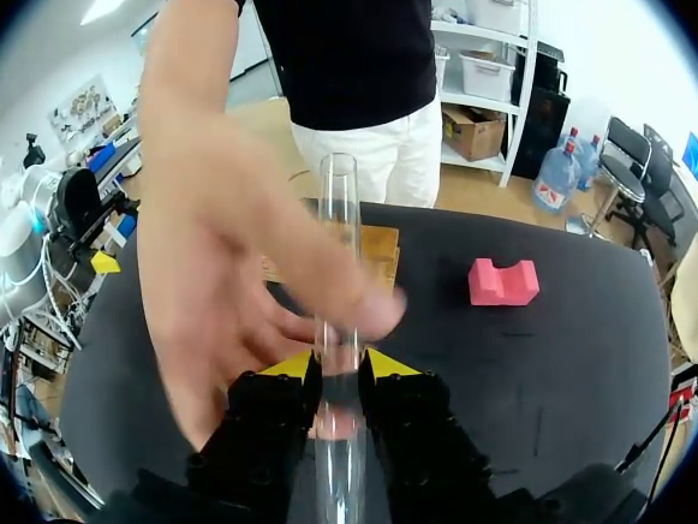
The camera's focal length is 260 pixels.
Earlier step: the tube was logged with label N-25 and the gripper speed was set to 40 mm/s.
Q1. Not the pixel distance, the real one: how far is the spot at pixel (x=312, y=186) from the rack @ (x=383, y=248) (centimeters)?
A1. 152.8 cm

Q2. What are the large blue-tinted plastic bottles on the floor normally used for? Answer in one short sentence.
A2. They are normally used to hold drinking water.

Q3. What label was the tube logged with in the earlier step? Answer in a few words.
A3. Label N-25

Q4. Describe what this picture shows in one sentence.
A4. A gripper with yellow-tipped jaws holds a clear tube above a dark table while a person's hand reaches towards it, with a pink block on the table and shelves and chairs behind.

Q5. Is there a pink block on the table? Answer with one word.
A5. Yes

